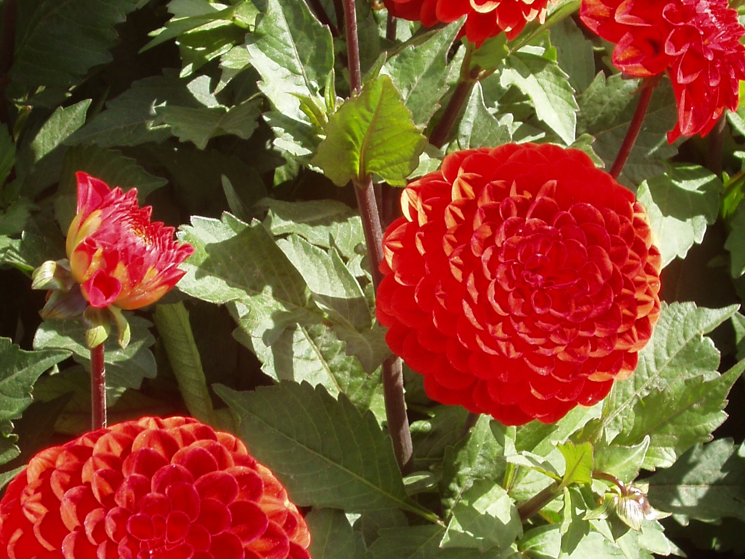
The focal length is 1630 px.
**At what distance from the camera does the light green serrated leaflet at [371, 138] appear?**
About 577 millimeters from the camera.

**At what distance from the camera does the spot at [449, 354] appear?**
About 513 millimeters from the camera.

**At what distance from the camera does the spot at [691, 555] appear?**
About 775 millimeters from the camera.

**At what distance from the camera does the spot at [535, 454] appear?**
About 603 millimeters from the camera.

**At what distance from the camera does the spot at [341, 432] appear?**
About 611 millimeters from the camera.

